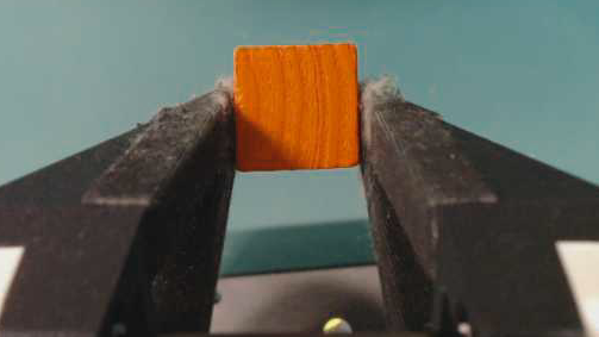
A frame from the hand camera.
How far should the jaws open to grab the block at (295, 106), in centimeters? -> About 2.4 cm
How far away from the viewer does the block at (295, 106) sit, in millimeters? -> About 149 mm
